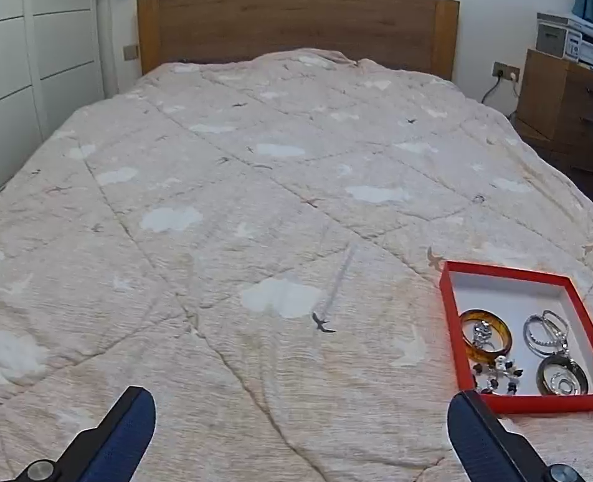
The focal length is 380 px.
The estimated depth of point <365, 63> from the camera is one hundred forty-six centimetres.
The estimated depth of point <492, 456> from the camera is seven centimetres.
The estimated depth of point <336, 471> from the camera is twenty-eight centimetres.
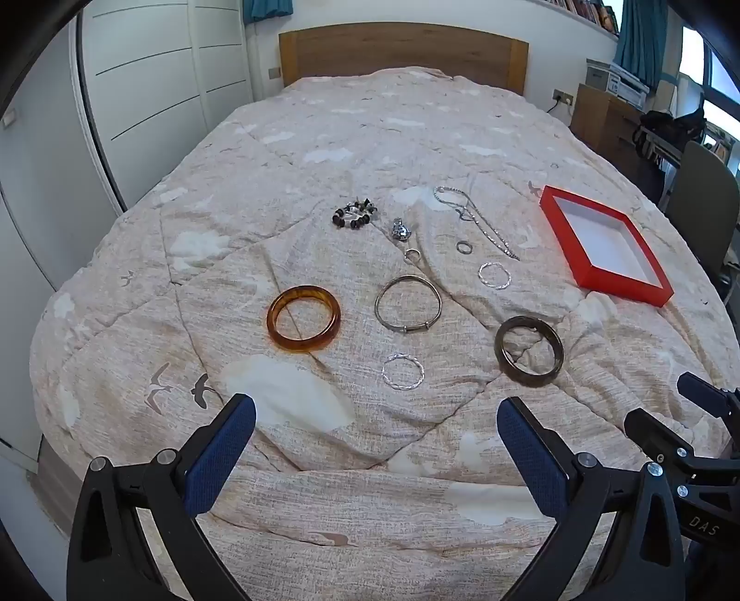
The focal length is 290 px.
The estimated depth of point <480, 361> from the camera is twenty-five centimetres.
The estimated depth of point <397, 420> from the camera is twenty-two centimetres.
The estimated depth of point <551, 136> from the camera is seventy-seven centimetres.
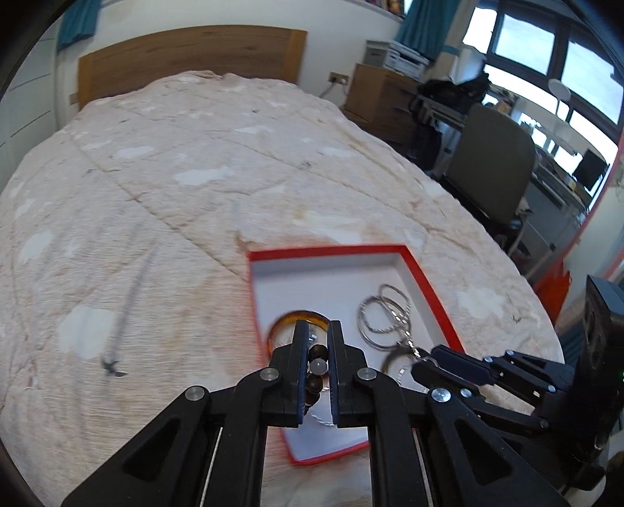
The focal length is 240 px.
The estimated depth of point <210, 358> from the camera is nineteen centimetres.
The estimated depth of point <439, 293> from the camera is thirty centimetres.
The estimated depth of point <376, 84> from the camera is one hundred twenty-four centimetres.
